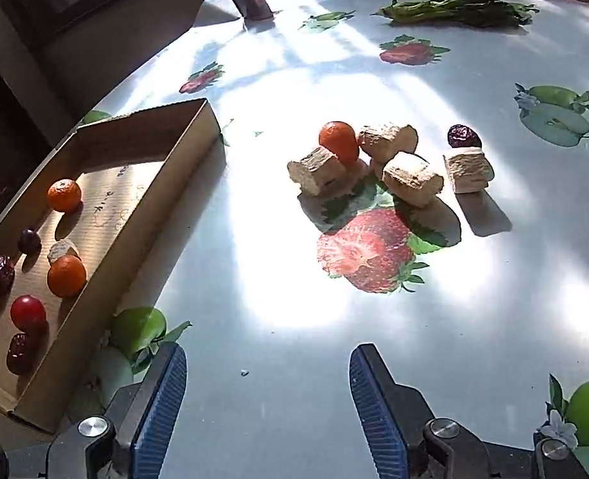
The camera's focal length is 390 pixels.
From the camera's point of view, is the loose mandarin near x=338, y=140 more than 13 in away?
No.

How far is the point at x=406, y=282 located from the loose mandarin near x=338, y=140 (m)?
0.106 m.

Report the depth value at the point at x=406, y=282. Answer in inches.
7.8 in.

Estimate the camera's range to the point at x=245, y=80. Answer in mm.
431 mm.

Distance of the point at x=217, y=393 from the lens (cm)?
18.5 cm.

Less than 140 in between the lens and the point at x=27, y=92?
Yes.

